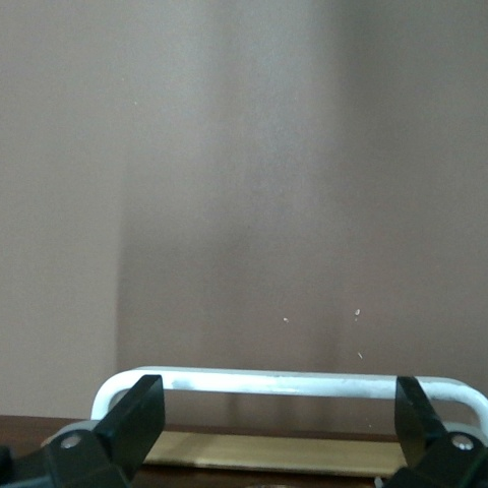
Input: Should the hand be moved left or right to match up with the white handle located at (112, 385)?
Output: left
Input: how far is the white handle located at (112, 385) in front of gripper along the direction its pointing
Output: 0.011 m
